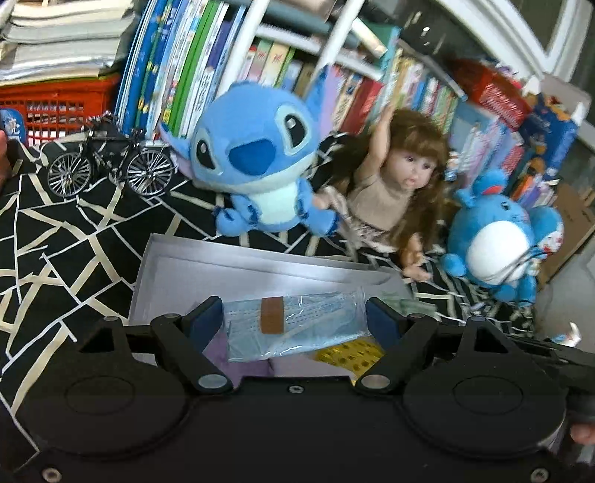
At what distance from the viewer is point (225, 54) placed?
0.30 metres

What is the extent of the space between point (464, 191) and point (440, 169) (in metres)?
0.15

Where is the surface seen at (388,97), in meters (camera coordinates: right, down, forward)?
(0.168, -0.249, 0.440)

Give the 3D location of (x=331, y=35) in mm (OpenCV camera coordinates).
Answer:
(47, -262, 295)

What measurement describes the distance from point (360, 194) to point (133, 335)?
0.37 m

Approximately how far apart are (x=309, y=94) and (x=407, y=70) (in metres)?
0.24

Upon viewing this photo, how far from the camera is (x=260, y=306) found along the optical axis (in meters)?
0.14

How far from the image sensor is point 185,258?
270 mm

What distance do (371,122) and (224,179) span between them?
0.26 m

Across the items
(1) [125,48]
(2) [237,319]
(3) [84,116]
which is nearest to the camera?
(2) [237,319]

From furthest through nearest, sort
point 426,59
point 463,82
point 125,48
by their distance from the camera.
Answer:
point 463,82 > point 426,59 > point 125,48

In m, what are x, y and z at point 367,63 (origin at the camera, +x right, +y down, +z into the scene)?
(0.110, -0.263, 0.359)

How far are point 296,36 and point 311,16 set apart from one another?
4.0 centimetres

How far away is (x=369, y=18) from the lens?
35.6cm

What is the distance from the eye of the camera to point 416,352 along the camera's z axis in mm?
68

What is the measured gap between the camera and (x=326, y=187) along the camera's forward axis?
43.1 centimetres

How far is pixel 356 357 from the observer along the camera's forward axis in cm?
22.2

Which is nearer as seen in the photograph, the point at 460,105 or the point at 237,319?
the point at 237,319

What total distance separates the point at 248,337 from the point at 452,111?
594mm

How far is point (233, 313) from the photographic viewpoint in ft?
0.43

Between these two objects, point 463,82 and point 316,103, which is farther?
point 463,82

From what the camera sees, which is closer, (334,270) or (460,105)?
(334,270)

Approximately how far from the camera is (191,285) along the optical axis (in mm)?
254
